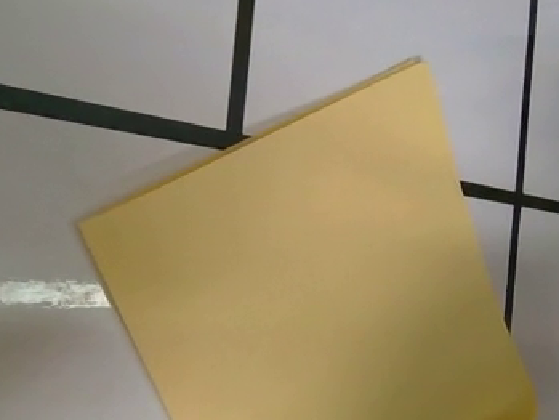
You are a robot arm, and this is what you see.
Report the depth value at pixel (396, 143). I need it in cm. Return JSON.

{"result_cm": 15.7}

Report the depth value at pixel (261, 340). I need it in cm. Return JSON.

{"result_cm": 13.5}

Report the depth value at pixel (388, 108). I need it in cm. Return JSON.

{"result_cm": 15.5}

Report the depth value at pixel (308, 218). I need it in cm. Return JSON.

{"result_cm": 14.1}

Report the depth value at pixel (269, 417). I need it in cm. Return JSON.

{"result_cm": 13.6}

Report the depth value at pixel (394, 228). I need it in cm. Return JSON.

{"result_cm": 15.7}

